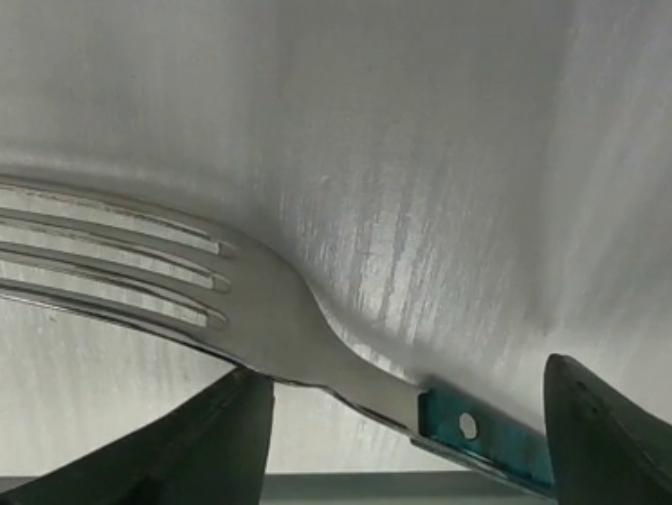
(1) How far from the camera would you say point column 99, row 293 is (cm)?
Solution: 12.9
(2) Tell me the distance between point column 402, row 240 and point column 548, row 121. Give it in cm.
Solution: 3.3
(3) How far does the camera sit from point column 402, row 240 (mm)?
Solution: 126
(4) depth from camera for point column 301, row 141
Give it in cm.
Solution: 11.0
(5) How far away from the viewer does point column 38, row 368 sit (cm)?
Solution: 14.2
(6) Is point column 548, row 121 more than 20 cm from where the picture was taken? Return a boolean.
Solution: false
